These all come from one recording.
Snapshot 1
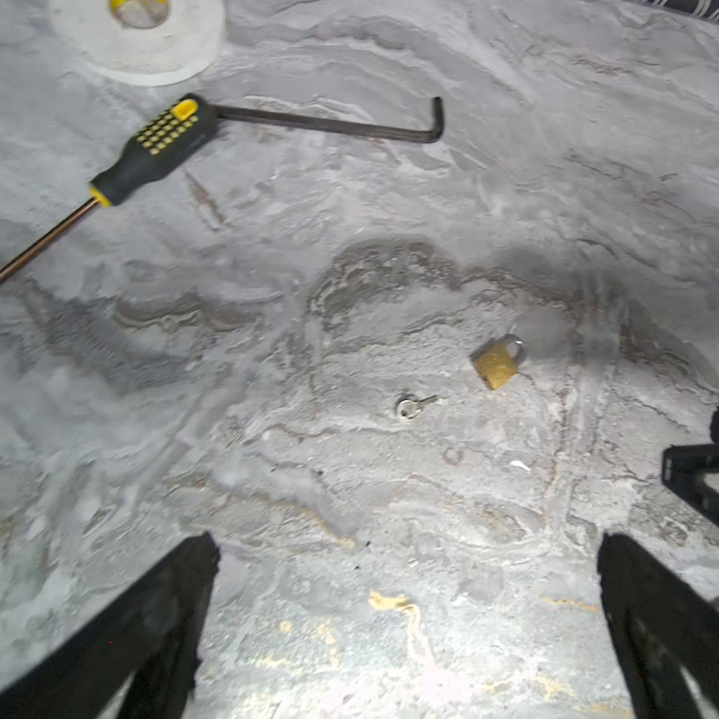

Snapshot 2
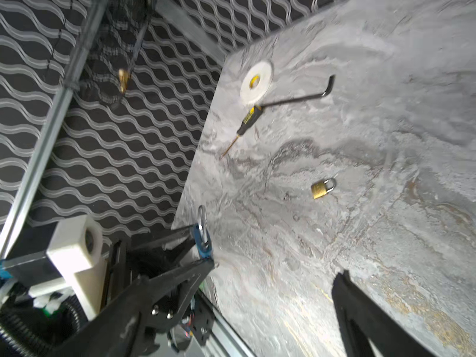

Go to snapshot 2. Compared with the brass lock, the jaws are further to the left in the image.
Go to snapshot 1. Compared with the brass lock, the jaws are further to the left in the image.
